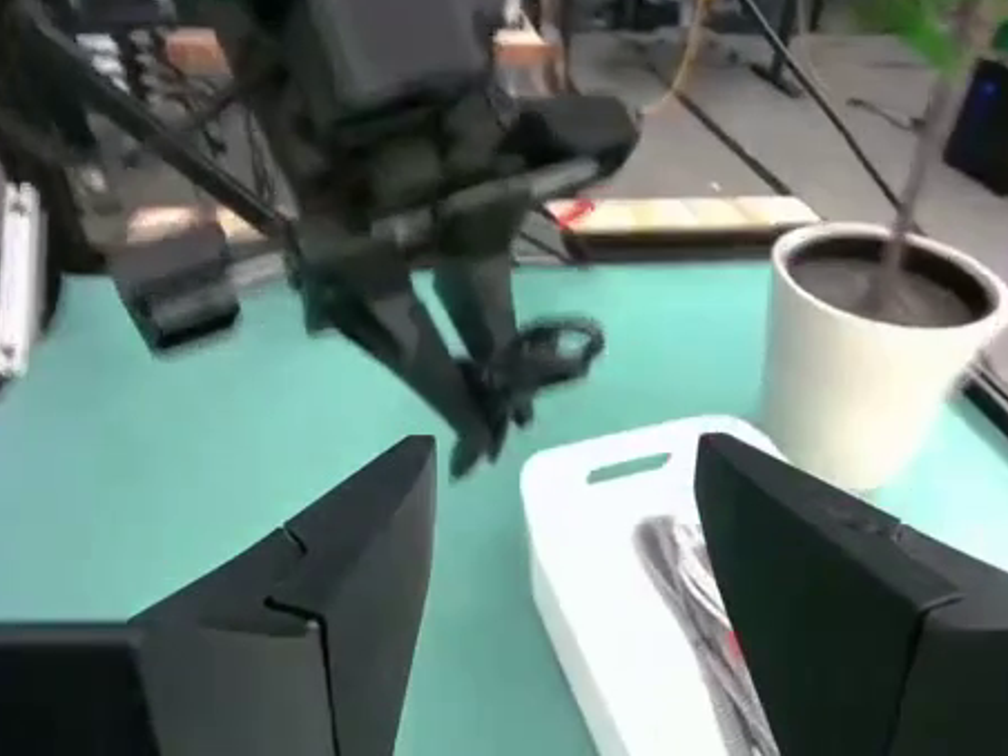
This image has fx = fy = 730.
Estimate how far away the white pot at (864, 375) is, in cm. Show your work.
Actual size ≈ 11.7 cm
Edge pixels: (774, 282), (942, 403)
Size in pixels = √((942 − 774)² + (403 − 282)²) = 207 px
Distance = focal length × actual size / size in pixels = 730 × 11.7 / 207 = 41.3 cm
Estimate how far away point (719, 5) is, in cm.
408.9
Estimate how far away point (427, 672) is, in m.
0.357
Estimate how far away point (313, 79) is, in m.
0.200
